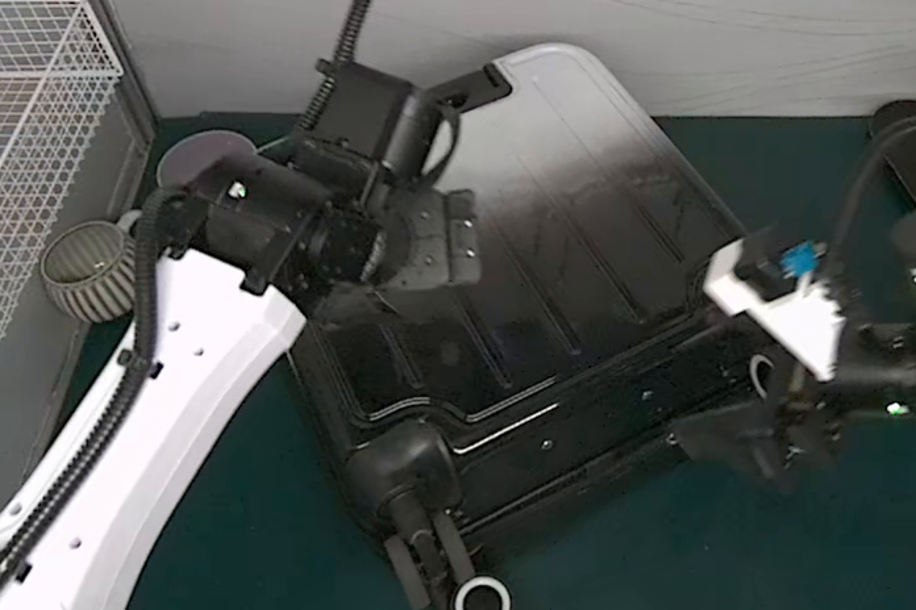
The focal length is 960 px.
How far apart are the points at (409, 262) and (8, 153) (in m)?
0.30
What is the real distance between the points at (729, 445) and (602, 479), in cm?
26.5
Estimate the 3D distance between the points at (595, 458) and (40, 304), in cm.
62.1
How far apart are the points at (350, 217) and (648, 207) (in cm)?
40.9
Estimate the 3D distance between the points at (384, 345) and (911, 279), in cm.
42.1
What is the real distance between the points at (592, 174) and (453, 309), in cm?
19.1
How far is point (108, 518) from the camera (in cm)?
41.5
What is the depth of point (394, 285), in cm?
62.4
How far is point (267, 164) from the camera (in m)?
0.51
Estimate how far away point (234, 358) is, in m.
0.45
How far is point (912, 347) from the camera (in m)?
0.55
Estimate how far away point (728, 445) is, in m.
0.57
